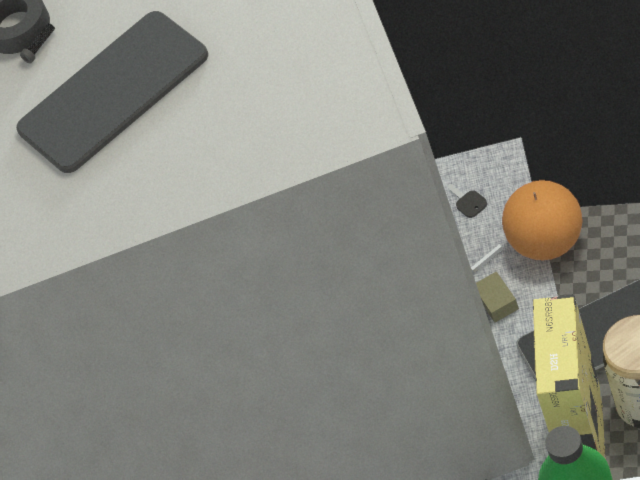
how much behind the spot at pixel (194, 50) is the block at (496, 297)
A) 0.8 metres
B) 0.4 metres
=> B
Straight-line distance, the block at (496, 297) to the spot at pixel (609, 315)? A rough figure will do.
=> 0.1 metres
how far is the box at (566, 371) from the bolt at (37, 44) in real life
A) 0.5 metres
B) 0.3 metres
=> A
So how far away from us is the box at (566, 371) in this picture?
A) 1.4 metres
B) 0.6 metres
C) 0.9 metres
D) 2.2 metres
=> D
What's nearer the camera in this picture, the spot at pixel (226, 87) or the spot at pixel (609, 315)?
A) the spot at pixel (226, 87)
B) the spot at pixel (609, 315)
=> A
